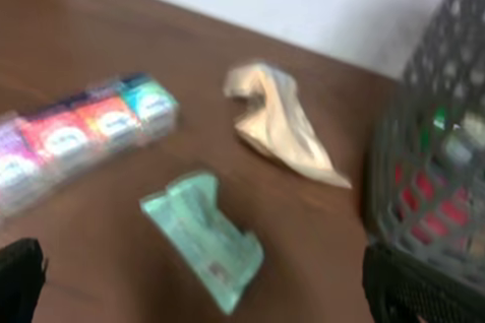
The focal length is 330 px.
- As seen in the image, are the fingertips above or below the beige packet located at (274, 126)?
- below
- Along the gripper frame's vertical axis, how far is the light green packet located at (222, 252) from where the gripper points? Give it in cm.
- down 14.5 centimetres
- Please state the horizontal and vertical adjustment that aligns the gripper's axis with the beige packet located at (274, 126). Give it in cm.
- right 8.6 centimetres, then down 8.7 centimetres
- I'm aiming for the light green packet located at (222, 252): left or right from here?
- right
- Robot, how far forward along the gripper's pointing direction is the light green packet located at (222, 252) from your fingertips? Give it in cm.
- 14.8 centimetres
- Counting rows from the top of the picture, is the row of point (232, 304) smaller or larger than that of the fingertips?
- larger
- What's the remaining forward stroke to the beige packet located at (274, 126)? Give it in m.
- 0.293 metres
